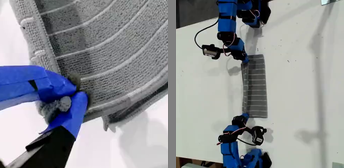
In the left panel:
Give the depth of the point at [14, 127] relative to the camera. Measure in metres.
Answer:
The depth is 0.278 m.
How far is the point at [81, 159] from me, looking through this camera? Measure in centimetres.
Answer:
21.5 cm.
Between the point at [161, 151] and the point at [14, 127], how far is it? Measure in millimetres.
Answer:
Best guess: 177 mm.
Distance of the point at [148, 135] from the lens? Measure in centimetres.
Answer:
About 16.8 cm.
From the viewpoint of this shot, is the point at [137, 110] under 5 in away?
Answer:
Nope
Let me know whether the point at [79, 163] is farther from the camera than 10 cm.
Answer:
Yep
